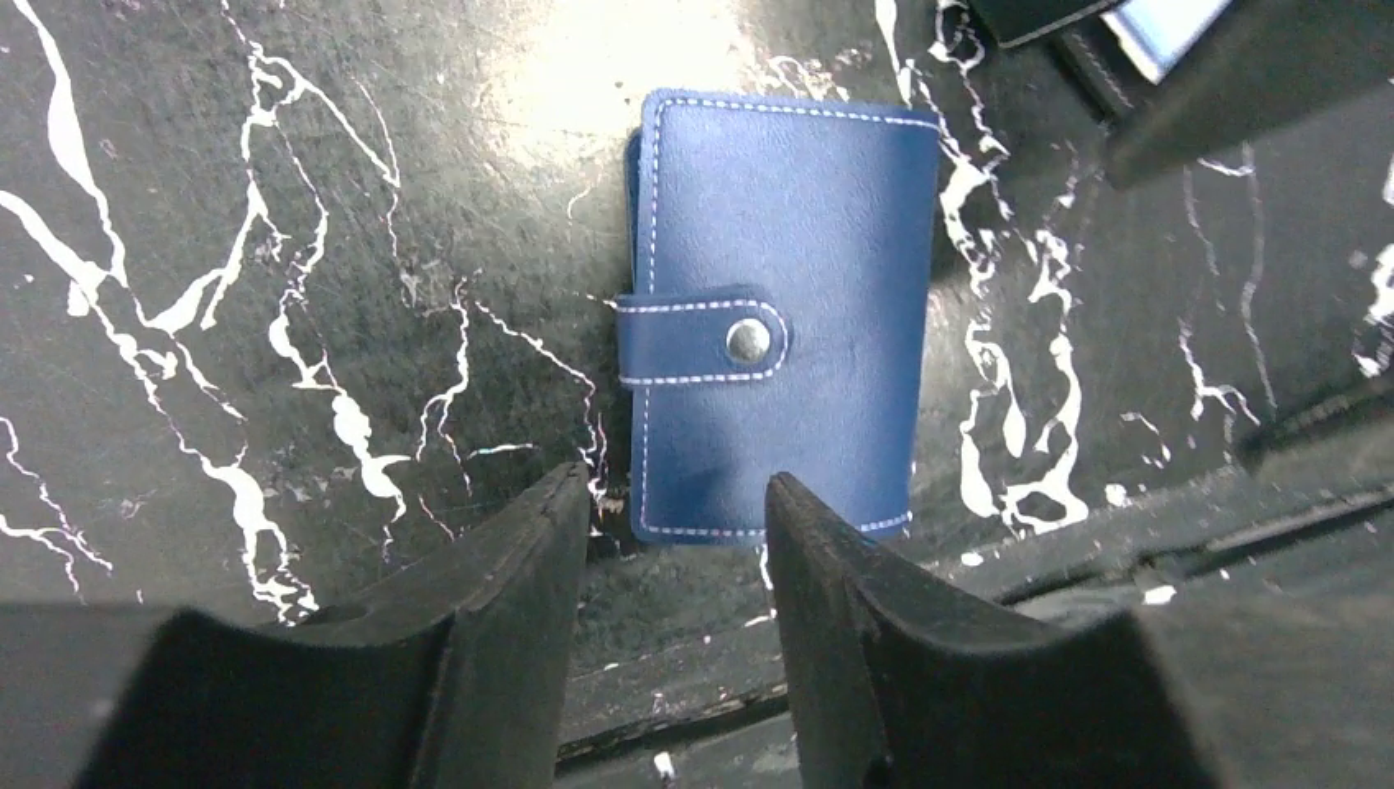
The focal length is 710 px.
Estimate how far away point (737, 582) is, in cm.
20.6
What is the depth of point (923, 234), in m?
0.168
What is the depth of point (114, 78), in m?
0.156
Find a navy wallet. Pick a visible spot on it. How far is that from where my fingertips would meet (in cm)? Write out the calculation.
Where the fingertips would meet: at (672, 486), depth ≈ 14.9 cm
Navy wallet: at (781, 184), depth ≈ 15.7 cm
Ahead = object depth − fingertip depth = 15.7 − 14.9 = 0.8 cm
Right of the fingertips ≈ 2.4 cm
Down from the fingertips ≈ -6.5 cm
Total distance = √(ahead² + right² + down²) = √(0.8² + 2.4² + (-6.5)²) = 7.0 cm
